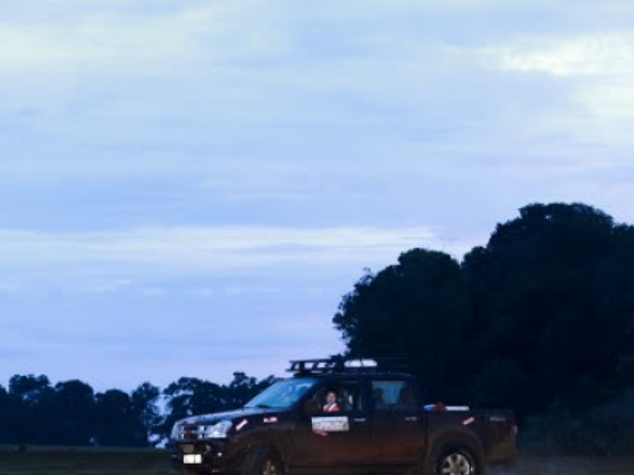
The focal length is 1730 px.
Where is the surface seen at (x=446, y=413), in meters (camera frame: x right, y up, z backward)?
(2.05, -2.78, -27.36)

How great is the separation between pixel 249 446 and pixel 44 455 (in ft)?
90.9

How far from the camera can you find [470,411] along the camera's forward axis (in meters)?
27.6

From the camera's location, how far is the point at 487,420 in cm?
2760

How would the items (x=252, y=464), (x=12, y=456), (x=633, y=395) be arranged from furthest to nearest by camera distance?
1. (x=633, y=395)
2. (x=12, y=456)
3. (x=252, y=464)

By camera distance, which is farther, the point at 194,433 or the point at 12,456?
the point at 12,456

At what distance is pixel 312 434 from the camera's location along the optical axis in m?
26.1

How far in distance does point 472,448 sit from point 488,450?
323 mm

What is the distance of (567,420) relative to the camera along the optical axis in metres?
62.0

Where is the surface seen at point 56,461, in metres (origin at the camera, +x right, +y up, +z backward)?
(-6.87, -5.90, -45.96)

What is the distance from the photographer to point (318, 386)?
2651 cm

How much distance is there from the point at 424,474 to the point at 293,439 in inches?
98.3

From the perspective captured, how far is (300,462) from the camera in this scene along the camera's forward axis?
2600cm

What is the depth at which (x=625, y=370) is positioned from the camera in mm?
71343

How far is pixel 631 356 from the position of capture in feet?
237

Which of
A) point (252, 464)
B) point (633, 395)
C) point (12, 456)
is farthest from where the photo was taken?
point (633, 395)

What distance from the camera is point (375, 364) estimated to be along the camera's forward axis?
26995mm

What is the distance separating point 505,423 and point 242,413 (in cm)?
453

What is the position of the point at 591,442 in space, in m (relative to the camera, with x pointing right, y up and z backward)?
(9.07, -6.78, -57.11)

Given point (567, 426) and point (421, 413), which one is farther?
point (567, 426)

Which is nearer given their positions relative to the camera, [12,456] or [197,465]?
[197,465]

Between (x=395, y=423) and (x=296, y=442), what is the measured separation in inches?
71.8

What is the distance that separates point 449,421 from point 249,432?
11.6 feet
